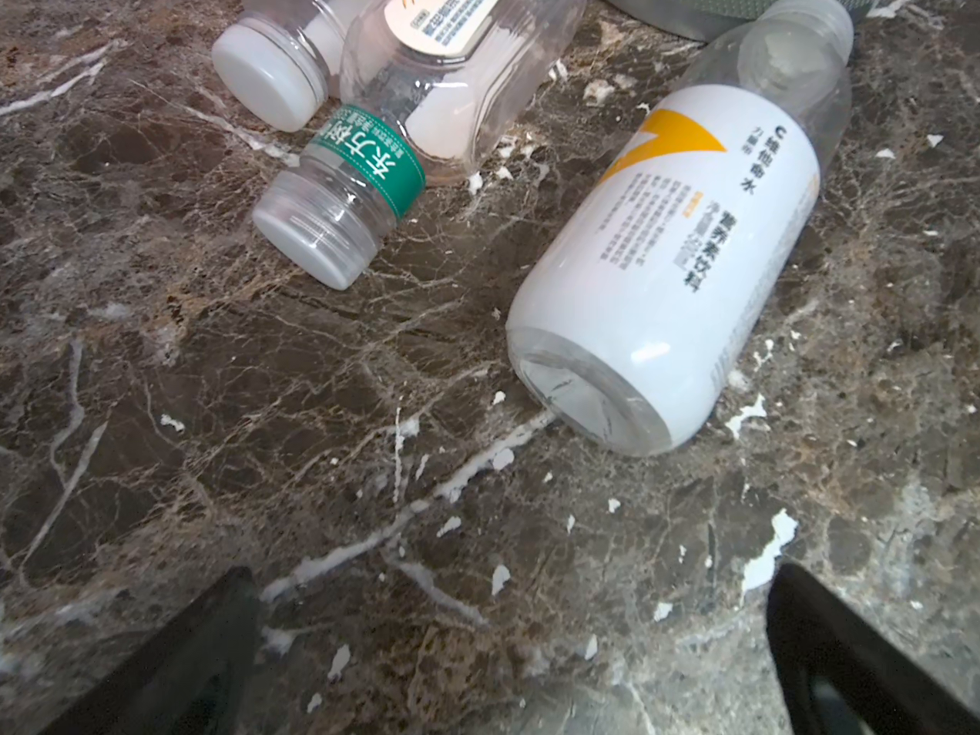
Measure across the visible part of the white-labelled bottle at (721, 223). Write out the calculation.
Actual size ≈ 6.0 cm
Edges: (609, 167), (787, 256)
Size in the image = √((787 − 609)² + (256 − 167)²) = 199 px
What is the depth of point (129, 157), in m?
0.22
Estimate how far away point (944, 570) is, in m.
0.18
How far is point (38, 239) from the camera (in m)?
0.21
